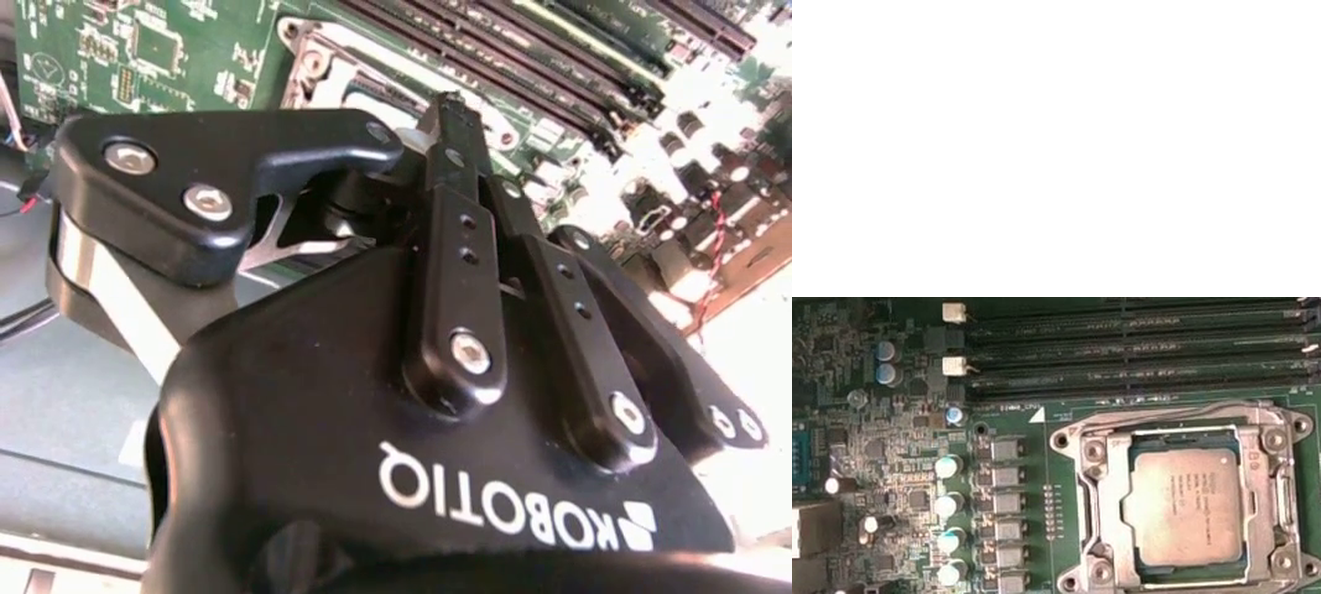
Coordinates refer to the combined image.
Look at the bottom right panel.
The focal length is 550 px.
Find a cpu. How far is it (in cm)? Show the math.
Position in the image: (1187, 509)
Opposite edges: (1178, 449), (1185, 565)
Span in pixels = sqrt((1185 - 1178)**2 + (565 - 449)**2) = 116 px
Actual span ~ 4.3 cm
Depth = focal length * actual span / span in pixels = 550 * 4.3 / 116 = 20.4 cm
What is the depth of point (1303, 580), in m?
0.21
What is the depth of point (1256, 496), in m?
0.21
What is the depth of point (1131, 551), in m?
0.21
